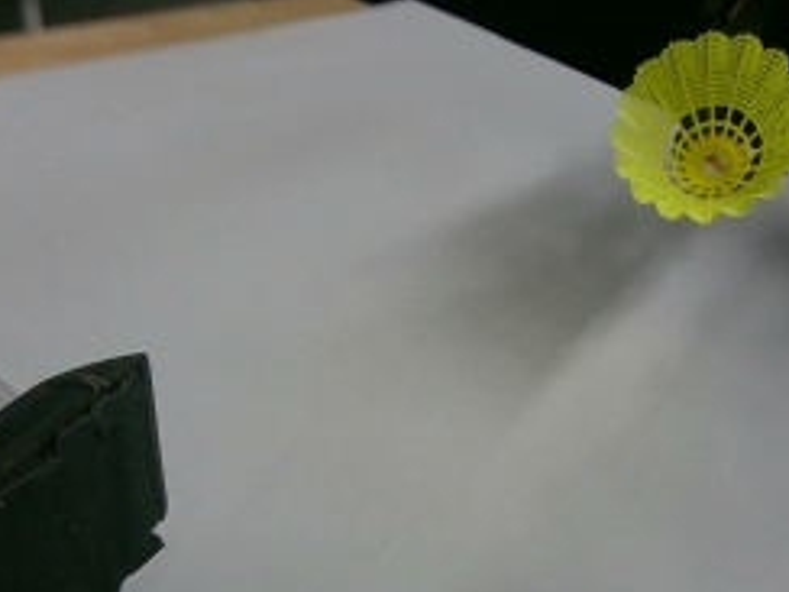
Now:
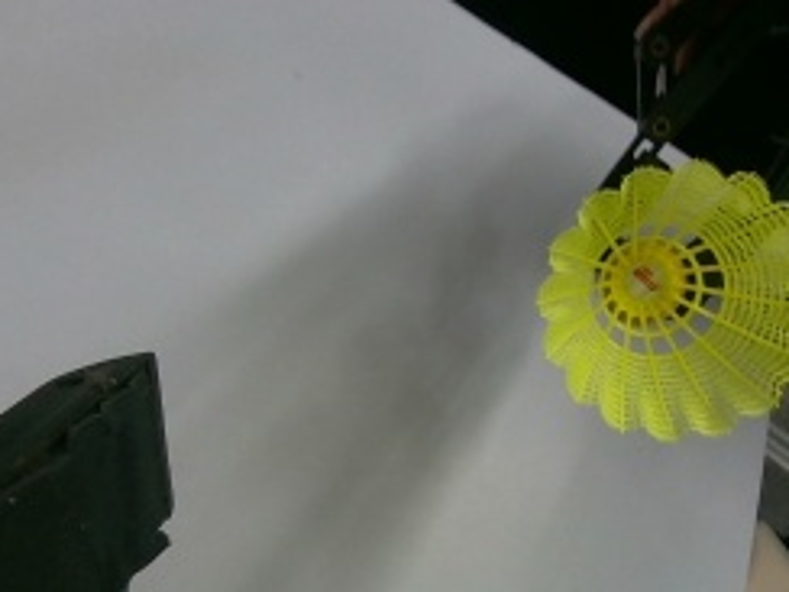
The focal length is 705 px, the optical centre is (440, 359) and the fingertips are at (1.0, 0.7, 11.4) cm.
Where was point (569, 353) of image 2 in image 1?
[661, 202]
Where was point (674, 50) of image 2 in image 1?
[730, 4]
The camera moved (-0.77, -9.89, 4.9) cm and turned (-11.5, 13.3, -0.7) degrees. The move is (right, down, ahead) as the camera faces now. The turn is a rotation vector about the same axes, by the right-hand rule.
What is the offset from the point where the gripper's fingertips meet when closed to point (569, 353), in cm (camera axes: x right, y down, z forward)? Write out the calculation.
Match in image 1: (661, 202)
Lens distortion: small
With the camera's turn undone = (661, 202) rotated by (11.5, -13.3, 0.7) degrees = (501, 57)
Parallax in y = 57 - 353 = -296 px
Pixels from centre = 57 - 359 = -302 px
Depth = (focal length × move down - pixels from centre × move ahead) / parallax = (705 × (-9.89) - (-302) × 4.9) / (-296) = (-6972.45 - (-1479.8)) / (-296) = -5492.65 / (-296) = 18.6 cm
Right of the camera = (x - centre x) × depth / focal length = (569 - 440) × 18.6 / 705 = 3.4 cm
Down from the camera = (y - centre y) × depth / focal length = (353 - 359) × 18.6 / 705 = -0.2 cm
From the fingertips = (right, down, depth) - fingertips = (3.4, -0.2, 18.6) - (1.0, 0.7, 11.4) = (2.4, -0.9, 7.2) cm
Between the fingers? no
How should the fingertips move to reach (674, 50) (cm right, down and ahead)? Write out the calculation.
Match in image 1: (730, 4)
Lens distortion: small
With the camera's turn undone = (730, 4) rotated by (11.5, -13.3, 0.7) degrees = (582, -159)
Parallax in y = -159 - 50 = -209 px
Pixels from centre = -159 - 359 = -518 px
Depth = (focal length × move down - pixels from centre × move ahead) / parallax = (705 × (-9.89) - (-518) × 4.9) / (-209) = (-6972.45 - (-2538.2)) / (-209) = -4434.25 / (-209) = 21.2 cm
Right of the camera = (x - centre x) × depth / focal length = (674 - 440) × 21.2 / 705 = 7.0 cm
Down from the camera = (y - centre y) × depth / focal length = (50 - 359) × 21.2 / 705 = -9.3 cm
From the fingertips = (right, down, depth) - fingertips = (7.0, -9.3, 21.2) - (1.0, 0.7, 11.4) = (6.0, -10.0, 9.8) cm
Between the fingers? no
